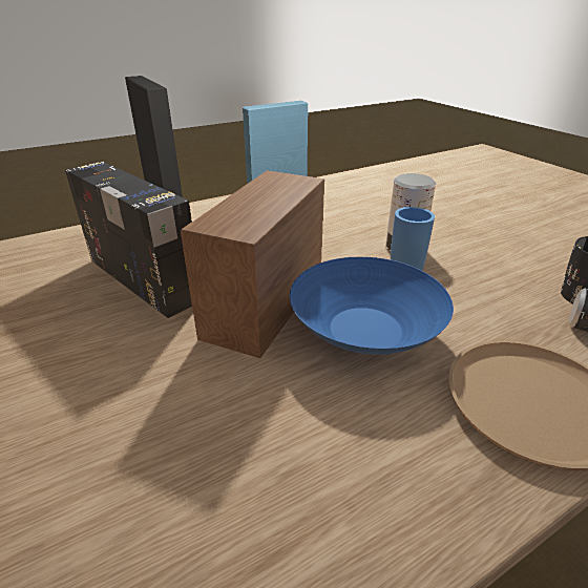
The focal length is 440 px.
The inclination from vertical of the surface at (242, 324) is 0 deg.
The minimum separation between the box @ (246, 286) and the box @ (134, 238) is 4 centimetres.
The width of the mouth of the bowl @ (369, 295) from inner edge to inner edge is 19 centimetres.
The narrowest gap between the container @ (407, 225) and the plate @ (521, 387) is 18 centimetres.
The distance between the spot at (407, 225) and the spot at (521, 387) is 27 centimetres.
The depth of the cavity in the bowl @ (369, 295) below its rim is 5 centimetres.
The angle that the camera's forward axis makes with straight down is 56 deg.
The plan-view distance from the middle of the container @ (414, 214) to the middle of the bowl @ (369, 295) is 18 centimetres.
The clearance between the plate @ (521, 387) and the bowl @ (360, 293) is 4 centimetres.
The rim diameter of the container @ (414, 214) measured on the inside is 5 centimetres.
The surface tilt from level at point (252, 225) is 0 deg.
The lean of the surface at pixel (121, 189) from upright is 90 deg.
